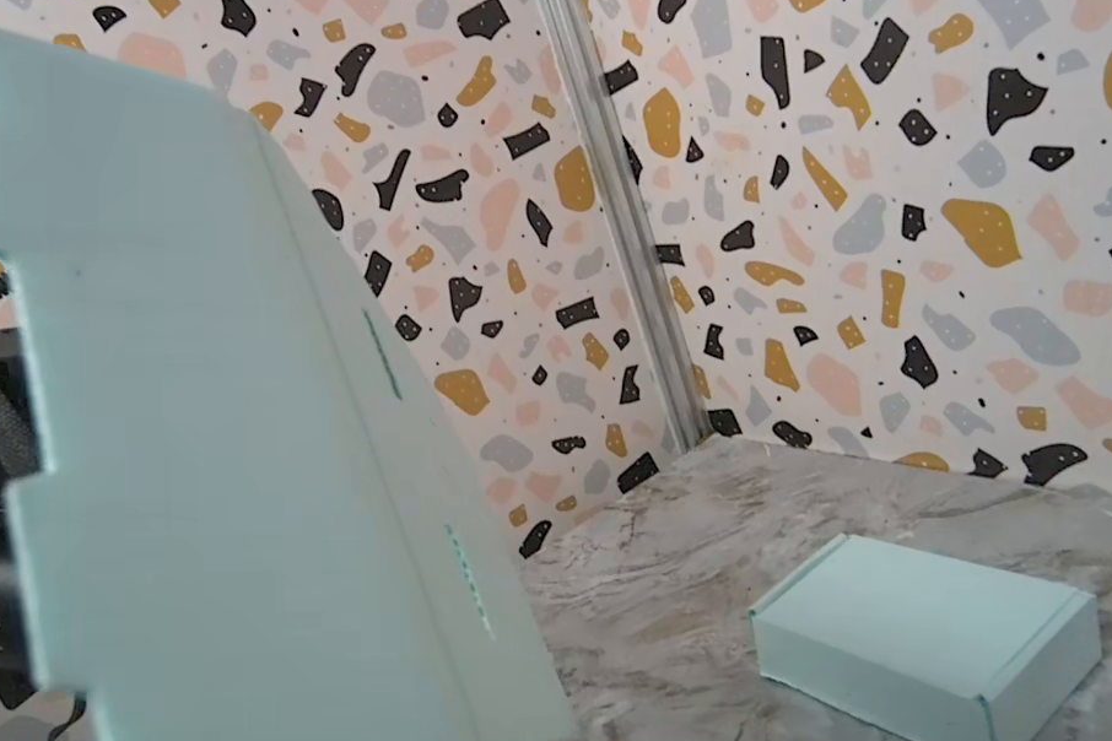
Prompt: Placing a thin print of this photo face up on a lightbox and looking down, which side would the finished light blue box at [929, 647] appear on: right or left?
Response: Right

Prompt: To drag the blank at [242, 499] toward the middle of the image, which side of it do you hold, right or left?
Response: Right

